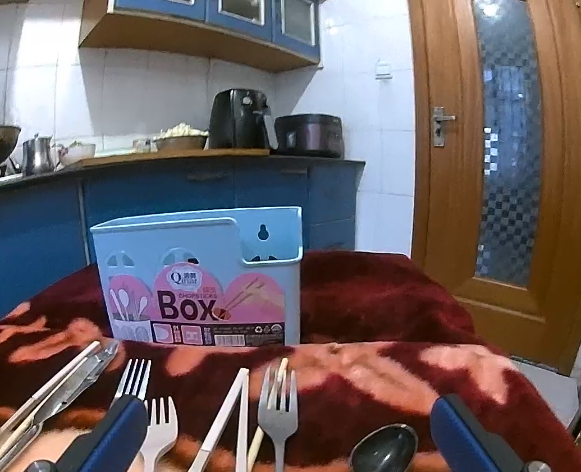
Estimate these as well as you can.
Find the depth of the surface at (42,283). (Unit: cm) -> approx. 61.1 centimetres
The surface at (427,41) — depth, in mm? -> approx. 1285 millimetres
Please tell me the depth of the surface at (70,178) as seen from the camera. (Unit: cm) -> approx. 64.6 centimetres
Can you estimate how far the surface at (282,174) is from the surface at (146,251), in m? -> approx. 0.966 metres
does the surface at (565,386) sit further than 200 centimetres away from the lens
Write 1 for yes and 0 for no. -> 0
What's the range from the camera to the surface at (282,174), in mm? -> approx. 1204 millimetres
